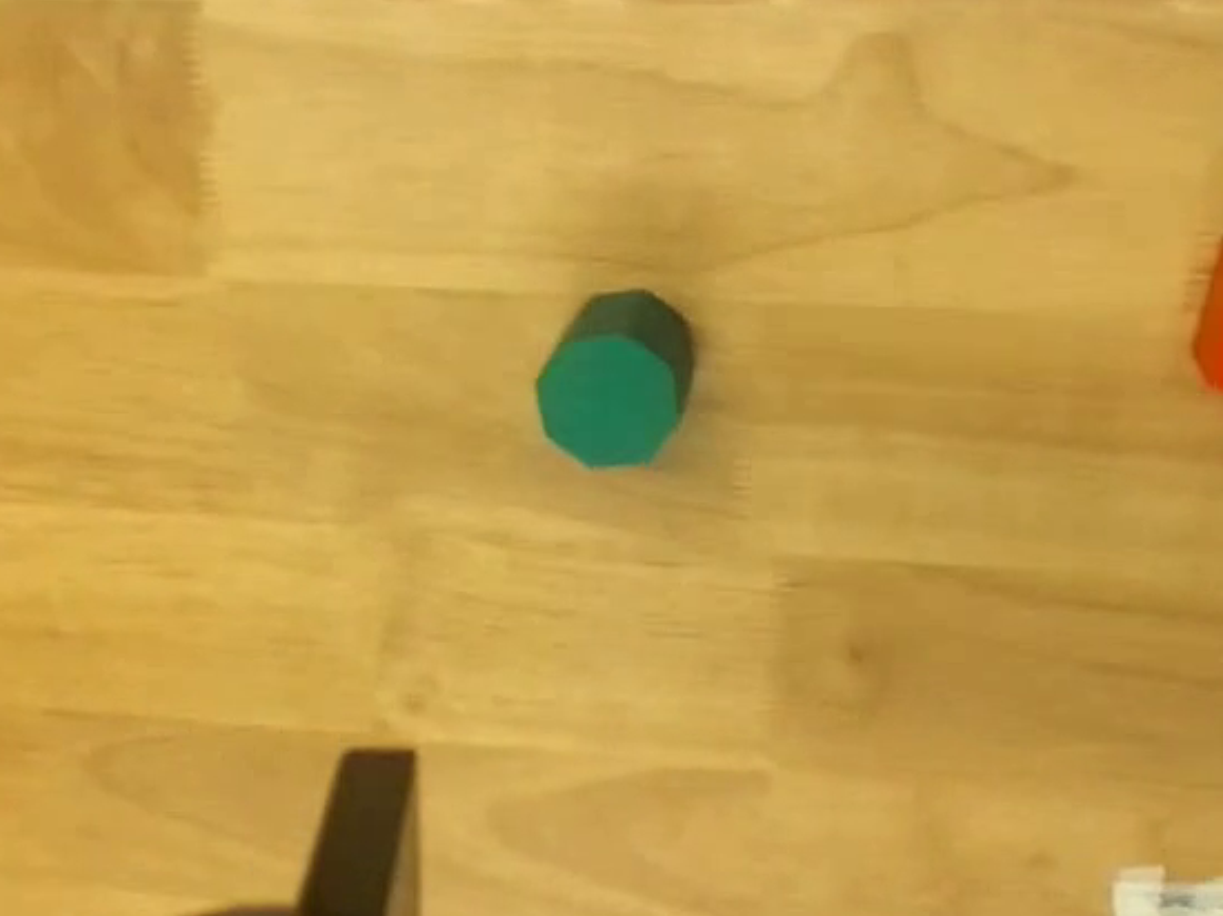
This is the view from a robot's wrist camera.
Input: Exceeds 2 cm in width: the many-sided green block?
Output: Yes.
